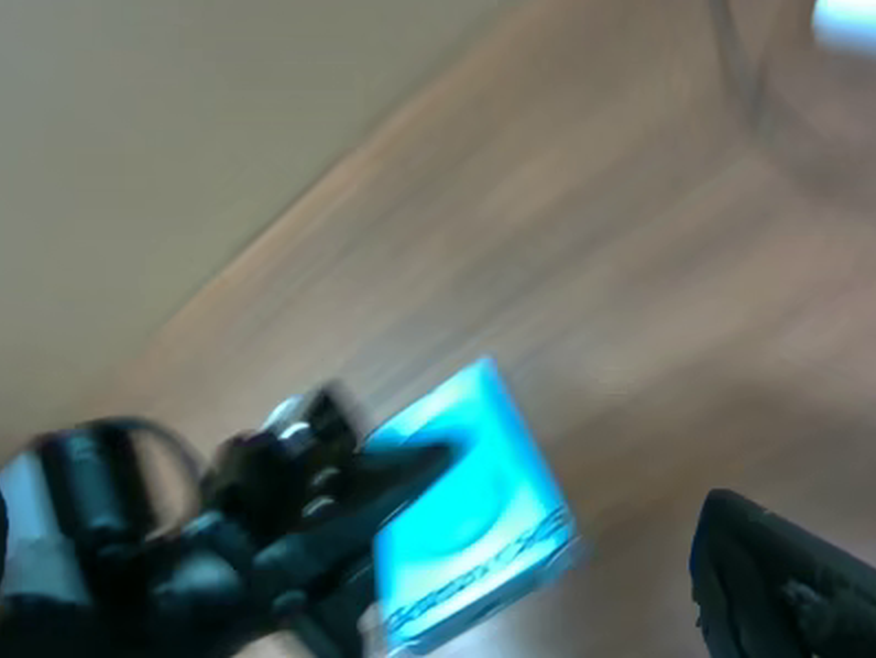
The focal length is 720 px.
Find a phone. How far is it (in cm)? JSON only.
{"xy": [480, 540], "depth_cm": 24.7}
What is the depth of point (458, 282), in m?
0.531
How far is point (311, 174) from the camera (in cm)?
68.2
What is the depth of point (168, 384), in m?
0.740
